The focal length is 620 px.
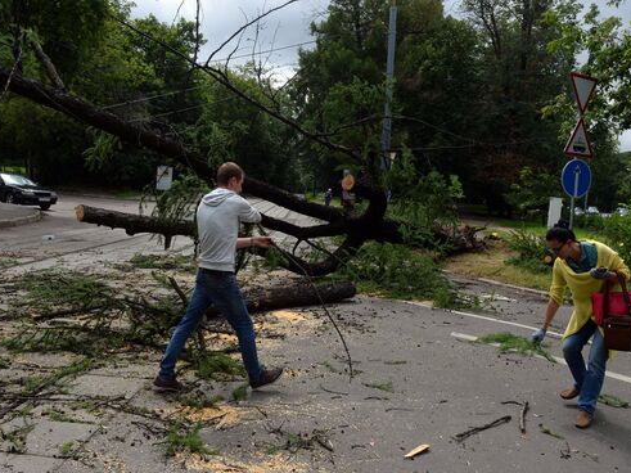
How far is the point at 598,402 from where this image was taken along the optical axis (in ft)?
16.1

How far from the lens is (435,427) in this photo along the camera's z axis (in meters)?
4.23

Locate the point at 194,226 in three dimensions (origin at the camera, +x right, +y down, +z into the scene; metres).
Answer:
(-1.43, -0.11, 7.33)

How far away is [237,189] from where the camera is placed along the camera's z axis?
4.77 metres

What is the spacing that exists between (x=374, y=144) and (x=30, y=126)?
115ft

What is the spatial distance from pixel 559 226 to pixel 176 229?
4.71 m

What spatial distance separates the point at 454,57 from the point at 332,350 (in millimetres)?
37481

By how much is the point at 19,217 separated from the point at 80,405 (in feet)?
56.6

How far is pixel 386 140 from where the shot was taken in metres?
13.4

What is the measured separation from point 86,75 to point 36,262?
71.4ft

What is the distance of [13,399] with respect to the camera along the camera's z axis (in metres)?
4.25

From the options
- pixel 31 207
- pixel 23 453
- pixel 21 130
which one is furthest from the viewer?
pixel 21 130

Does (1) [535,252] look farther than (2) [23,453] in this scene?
Yes

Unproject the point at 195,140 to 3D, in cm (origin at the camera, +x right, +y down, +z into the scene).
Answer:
(-160, -128, 824)

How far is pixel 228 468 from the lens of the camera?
348 centimetres

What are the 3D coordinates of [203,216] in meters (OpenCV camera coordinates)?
(-0.83, -0.15, 4.58)

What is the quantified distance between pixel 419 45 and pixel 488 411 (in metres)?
35.4

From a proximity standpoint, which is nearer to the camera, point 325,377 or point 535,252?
point 325,377

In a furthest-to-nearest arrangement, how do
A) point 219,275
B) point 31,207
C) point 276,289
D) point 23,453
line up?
point 31,207 → point 276,289 → point 219,275 → point 23,453

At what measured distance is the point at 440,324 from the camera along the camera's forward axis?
7.56 meters

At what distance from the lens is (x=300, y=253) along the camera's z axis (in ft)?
33.0

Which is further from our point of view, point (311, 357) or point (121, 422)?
point (311, 357)

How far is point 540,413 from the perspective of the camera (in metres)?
4.60
